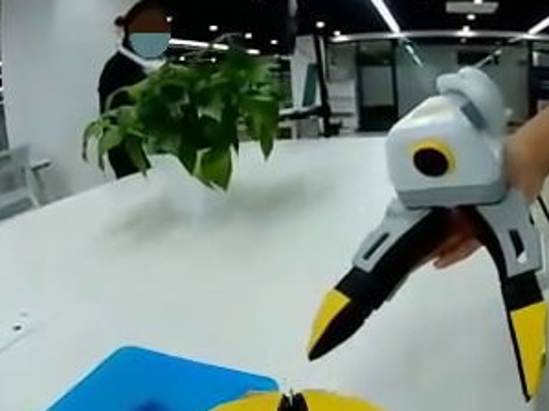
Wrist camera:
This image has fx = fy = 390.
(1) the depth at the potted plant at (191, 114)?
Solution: ~0.648 meters.
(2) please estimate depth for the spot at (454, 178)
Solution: ~0.219 meters.
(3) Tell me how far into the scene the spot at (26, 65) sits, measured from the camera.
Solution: ~2.830 meters.
